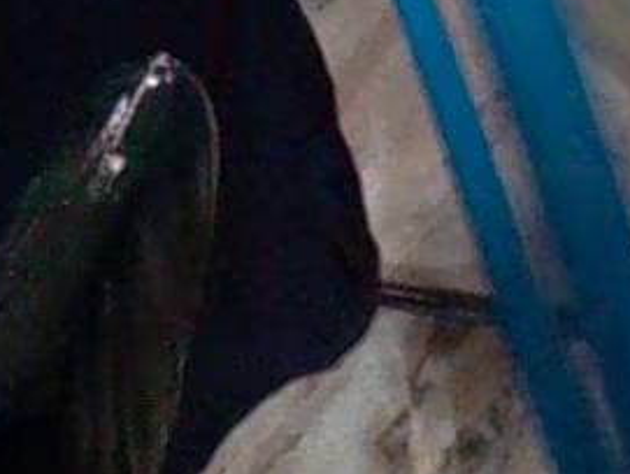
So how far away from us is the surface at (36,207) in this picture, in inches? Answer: I'd estimate 2.9 in.
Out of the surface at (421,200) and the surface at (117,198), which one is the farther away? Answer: The surface at (421,200).
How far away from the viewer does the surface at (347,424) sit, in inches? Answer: Roughly 33.0 in.
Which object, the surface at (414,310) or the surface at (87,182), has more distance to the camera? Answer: The surface at (414,310) is the more distant one.
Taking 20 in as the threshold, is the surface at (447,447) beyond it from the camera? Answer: Yes.
